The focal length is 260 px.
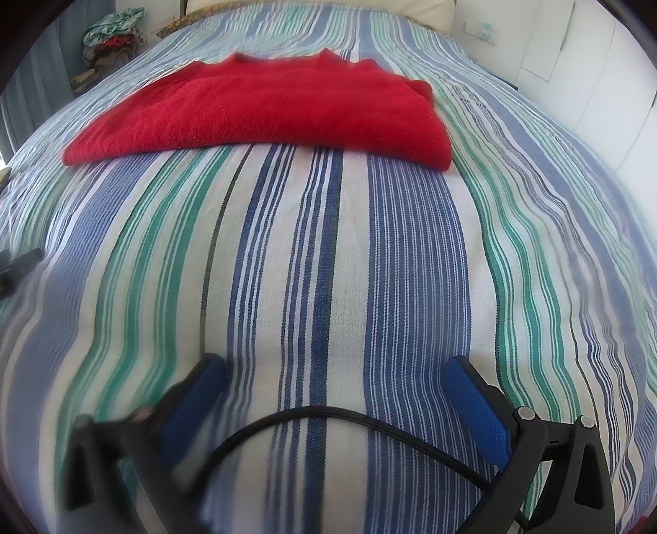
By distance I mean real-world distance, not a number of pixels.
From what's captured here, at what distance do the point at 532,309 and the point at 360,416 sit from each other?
0.112m

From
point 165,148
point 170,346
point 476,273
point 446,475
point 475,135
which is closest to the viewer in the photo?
point 446,475

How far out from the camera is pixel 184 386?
0.073 m

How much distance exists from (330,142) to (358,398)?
0.490 feet

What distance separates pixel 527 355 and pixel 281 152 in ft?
0.606

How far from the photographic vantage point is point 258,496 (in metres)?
0.063

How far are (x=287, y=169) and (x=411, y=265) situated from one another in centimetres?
8.8

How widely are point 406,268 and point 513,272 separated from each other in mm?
70

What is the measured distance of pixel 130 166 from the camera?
14.7 centimetres

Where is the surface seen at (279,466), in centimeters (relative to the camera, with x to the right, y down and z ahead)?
(-1.9, 7.2, 7.2)

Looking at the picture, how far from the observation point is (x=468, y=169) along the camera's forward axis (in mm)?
167

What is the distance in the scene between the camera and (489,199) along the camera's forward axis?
150 millimetres

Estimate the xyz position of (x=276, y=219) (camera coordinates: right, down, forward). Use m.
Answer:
(-0.025, -0.023, 0.122)

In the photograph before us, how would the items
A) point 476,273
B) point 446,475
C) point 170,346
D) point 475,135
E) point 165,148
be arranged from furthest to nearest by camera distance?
1. point 475,135
2. point 165,148
3. point 476,273
4. point 170,346
5. point 446,475

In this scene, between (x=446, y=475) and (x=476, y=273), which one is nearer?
(x=446, y=475)

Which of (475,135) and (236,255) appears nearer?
(236,255)

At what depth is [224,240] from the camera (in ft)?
0.378

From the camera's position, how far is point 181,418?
0.200ft

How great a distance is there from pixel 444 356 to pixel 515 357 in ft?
0.139

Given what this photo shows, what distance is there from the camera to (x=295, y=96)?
16.1 centimetres

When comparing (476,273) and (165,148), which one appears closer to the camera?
(476,273)

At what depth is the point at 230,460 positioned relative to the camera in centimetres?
7.2

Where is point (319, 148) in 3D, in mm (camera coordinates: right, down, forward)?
(-6, -78, 156)
